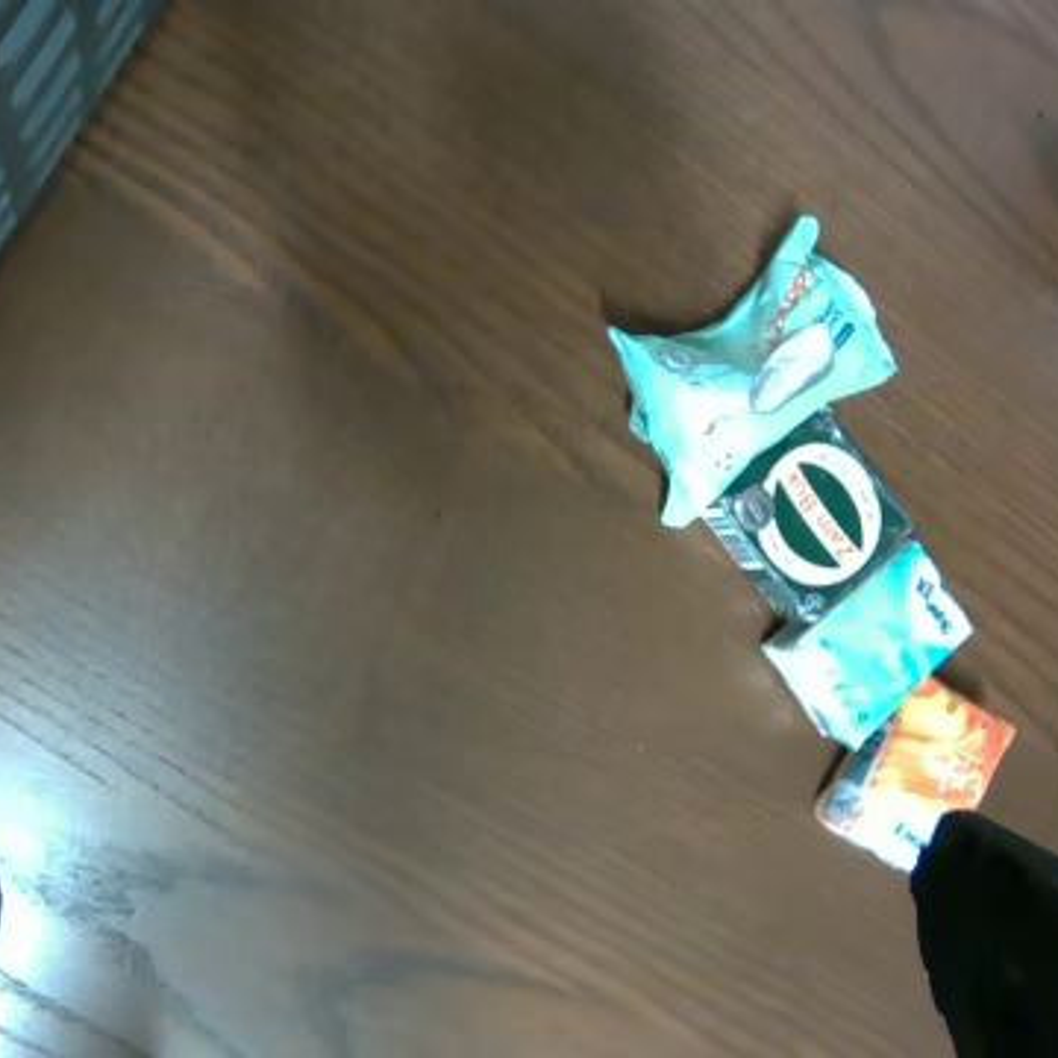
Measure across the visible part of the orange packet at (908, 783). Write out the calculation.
Real size ~ 7.6 cm
Edges: (850, 839), (984, 711)
Size in pixels = sqrt((984 - 850)**2 + (839 - 711)**2) = 185 px
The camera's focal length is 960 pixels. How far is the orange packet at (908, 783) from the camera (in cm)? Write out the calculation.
Distance from the camera = focal length * real size / size in pixels = 960 * 7.6 / 185 = 39.4 cm
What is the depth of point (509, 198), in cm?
37.1
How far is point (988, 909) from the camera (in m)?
0.079
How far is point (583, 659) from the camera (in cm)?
37.8
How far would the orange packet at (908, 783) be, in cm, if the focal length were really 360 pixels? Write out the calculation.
Distance from the camera = focal length * real size / size in pixels = 360 * 7.6 / 185 = 14.8 cm
